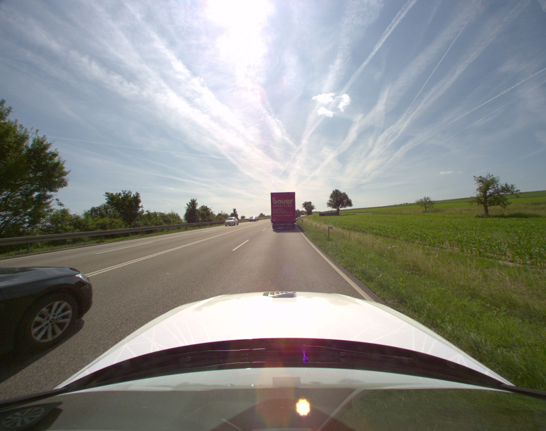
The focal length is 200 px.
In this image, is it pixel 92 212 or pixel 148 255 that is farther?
pixel 92 212

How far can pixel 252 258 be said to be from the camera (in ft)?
24.3

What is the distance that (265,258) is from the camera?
7.37m

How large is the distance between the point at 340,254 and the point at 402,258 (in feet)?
6.13

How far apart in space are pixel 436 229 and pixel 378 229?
5.09 meters

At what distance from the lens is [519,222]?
20.7 meters

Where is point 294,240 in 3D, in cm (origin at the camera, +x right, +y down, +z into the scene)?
(108, 158, 1275)

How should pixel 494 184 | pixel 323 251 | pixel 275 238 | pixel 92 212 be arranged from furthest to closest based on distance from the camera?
pixel 494 184 > pixel 92 212 > pixel 275 238 > pixel 323 251

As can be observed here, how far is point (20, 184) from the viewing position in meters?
11.7

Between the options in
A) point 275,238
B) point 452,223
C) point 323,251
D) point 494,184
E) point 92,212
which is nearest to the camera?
point 323,251

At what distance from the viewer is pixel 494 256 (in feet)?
31.0

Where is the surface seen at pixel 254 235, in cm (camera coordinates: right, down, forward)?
(-174, 165, 1587)

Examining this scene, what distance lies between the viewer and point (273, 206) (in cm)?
2099

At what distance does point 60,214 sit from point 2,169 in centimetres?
412

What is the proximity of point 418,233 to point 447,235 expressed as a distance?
182 centimetres

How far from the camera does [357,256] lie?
6.98 metres

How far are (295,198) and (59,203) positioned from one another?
18.7m

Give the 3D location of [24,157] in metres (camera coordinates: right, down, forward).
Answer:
(-14.57, -3.23, 11.78)

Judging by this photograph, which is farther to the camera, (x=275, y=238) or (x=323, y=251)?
(x=275, y=238)

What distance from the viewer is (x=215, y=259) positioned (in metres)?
7.32

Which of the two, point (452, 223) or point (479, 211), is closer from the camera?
point (452, 223)

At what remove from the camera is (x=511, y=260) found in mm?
8417

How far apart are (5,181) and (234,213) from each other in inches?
1825
